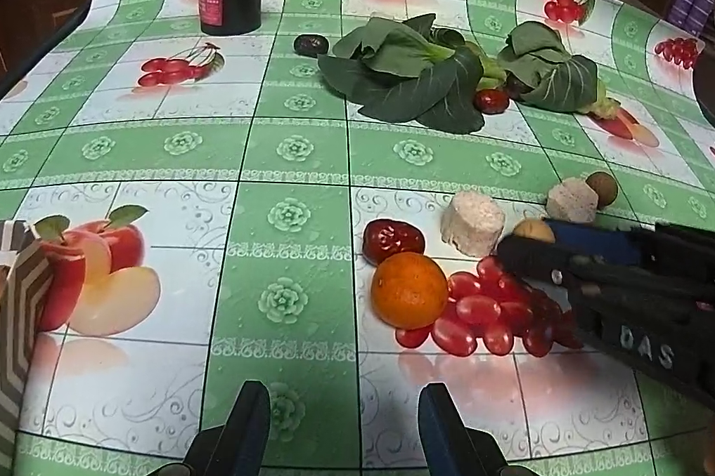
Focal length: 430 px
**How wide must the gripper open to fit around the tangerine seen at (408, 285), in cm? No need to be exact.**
It measures about 3 centimetres.

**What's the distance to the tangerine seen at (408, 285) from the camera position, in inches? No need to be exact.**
6 inches or so.

